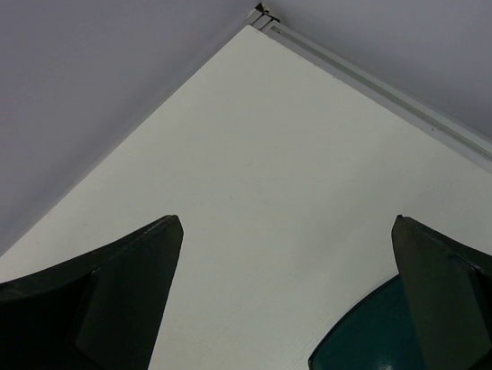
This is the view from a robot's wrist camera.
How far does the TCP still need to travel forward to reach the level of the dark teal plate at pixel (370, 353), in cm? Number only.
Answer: 0.8
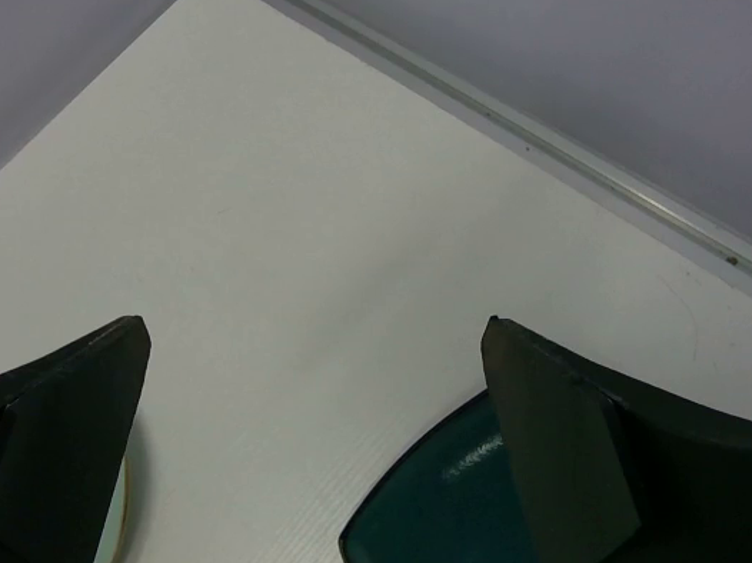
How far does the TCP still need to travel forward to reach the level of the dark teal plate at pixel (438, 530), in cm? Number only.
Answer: 0.5
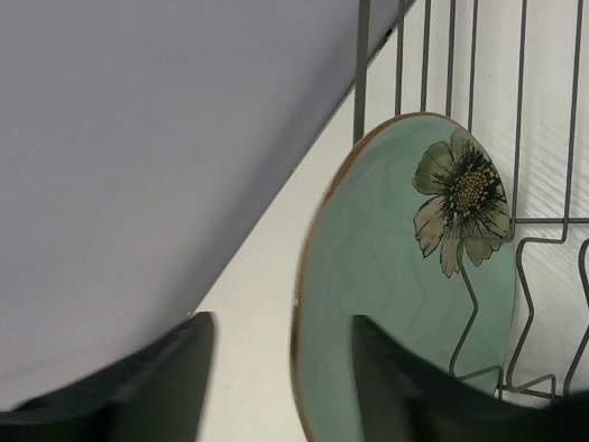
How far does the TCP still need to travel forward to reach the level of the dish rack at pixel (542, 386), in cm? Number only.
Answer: 4.2
